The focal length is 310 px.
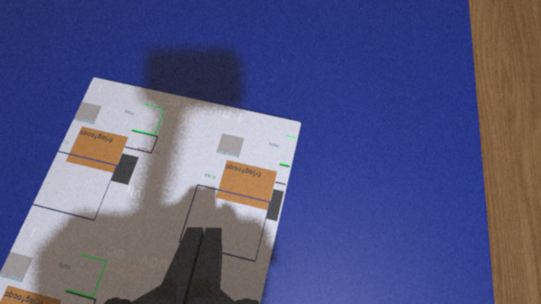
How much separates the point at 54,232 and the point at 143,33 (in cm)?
18.8

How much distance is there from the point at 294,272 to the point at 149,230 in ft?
0.349

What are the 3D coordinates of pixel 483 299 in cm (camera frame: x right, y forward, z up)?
(15.1, 21.9, -10.5)

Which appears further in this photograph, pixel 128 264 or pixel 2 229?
pixel 2 229

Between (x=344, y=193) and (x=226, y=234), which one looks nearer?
(x=226, y=234)

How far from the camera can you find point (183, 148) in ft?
0.735

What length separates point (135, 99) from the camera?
0.237 m

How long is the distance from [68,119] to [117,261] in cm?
13.9

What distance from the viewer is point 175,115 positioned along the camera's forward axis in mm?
232

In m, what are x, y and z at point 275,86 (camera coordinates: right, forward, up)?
(0.005, 0.273, 0.058)

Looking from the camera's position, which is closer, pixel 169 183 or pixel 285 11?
pixel 169 183

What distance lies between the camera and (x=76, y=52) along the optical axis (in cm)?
28.5

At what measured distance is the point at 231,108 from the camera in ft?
0.767

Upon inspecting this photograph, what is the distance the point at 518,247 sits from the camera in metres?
0.968

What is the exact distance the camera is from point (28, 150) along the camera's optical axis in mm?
255

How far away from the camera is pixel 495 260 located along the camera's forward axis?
956mm

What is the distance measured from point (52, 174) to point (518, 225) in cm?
124.3
